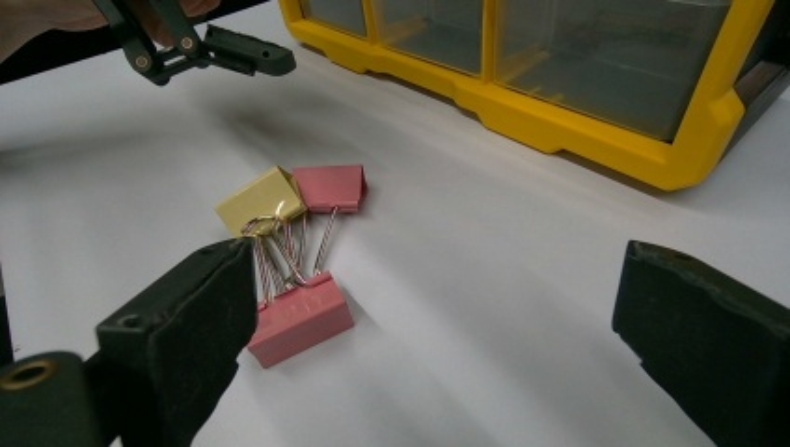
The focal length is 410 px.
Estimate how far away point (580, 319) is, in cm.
16.6
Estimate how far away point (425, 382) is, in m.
0.156
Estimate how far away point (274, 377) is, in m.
0.166
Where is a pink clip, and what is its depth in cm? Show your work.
Pixel: (306, 317)
Edges: (281, 295), (307, 347)
Apparent size = √((307 − 281)² + (347 − 295)²) = 58 px
Actual size ≈ 2.5 cm
Depth = focal length × actual size / apparent size = 410 × 2.5 / 58 = 17.7 cm
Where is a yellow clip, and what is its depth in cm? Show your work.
Pixel: (267, 198)
Edges: (229, 228), (294, 185)
Apparent size = √((294 − 229)² + (228 − 185)²) = 78 px
Actual size ≈ 4.2 cm
Depth = focal length × actual size / apparent size = 410 × 4.2 / 78 = 22.1 cm
